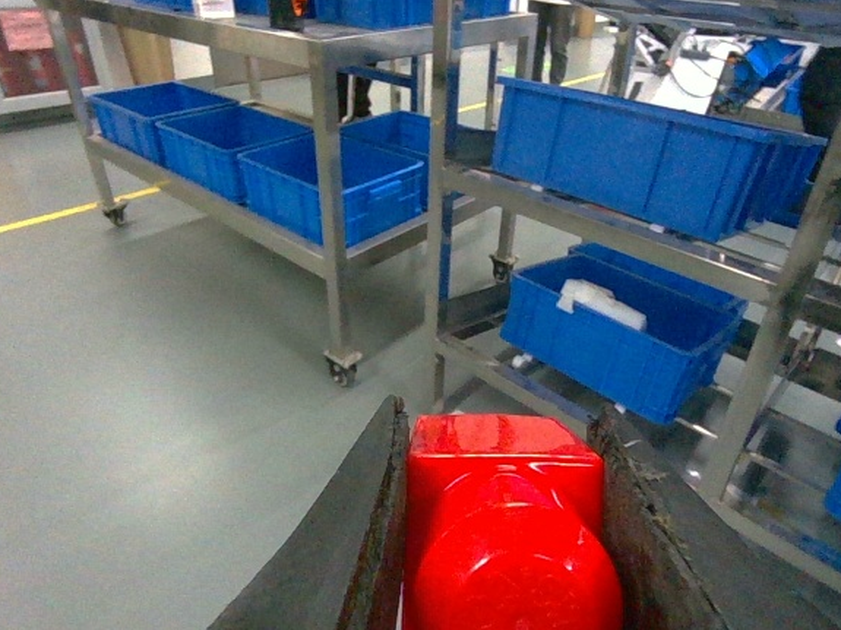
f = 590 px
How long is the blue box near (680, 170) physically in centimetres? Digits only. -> 49.5
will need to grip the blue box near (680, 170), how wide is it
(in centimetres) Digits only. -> 17.4
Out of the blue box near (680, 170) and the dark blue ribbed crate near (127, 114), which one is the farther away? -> dark blue ribbed crate
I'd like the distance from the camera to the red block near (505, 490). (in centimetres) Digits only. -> 8.4
